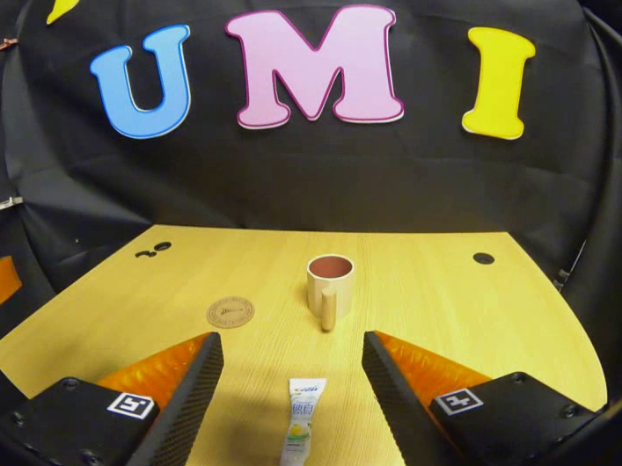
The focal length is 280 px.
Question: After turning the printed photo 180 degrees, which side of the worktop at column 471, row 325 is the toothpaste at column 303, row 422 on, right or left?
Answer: right

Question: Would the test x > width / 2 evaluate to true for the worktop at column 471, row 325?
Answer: yes

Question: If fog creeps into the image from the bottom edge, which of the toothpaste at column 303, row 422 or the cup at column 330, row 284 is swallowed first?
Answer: the toothpaste

